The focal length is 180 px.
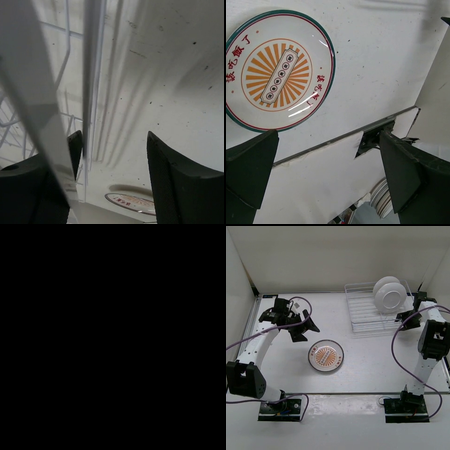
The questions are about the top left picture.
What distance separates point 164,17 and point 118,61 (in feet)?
0.178

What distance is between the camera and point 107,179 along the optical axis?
18.17 inches

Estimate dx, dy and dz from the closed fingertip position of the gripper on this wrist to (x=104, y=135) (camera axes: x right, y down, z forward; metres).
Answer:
(-0.013, 0.016, 0.129)

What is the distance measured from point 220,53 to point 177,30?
0.118 ft

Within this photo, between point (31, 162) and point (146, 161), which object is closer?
point (31, 162)

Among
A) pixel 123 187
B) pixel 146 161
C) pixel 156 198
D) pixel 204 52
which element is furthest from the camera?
pixel 123 187

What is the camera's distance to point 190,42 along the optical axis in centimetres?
12.9

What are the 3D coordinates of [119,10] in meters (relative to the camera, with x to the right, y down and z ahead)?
(0.005, -0.071, 0.127)

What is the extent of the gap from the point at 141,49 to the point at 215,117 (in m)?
0.105

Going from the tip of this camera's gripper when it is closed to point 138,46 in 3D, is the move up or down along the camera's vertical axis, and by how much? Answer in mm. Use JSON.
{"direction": "up", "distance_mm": 70}

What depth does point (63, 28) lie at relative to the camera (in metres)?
0.152

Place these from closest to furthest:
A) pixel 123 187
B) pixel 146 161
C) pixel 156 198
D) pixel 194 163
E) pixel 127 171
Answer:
pixel 194 163, pixel 156 198, pixel 146 161, pixel 127 171, pixel 123 187

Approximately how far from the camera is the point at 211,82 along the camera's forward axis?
0.149 m

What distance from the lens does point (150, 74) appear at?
162 millimetres

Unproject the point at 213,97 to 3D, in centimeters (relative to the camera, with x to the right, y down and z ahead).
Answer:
(9.3, -1.3, 16.1)

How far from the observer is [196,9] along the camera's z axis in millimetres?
111

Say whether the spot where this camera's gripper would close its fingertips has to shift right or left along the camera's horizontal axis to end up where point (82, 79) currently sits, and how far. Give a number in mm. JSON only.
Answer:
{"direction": "left", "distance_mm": 33}

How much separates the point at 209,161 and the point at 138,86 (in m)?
0.166

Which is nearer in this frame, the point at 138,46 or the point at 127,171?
the point at 138,46

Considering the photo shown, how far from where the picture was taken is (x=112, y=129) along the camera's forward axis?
0.257 meters

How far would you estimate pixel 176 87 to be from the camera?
0.166 meters

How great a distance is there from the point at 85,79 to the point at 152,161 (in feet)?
0.373

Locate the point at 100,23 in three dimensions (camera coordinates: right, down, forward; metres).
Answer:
(-0.008, -0.067, 0.138)

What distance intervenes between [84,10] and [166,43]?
0.213 ft

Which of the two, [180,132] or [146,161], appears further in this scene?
[146,161]

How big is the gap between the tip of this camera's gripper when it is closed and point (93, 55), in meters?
0.073

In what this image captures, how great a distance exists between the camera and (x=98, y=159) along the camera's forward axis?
0.367 meters
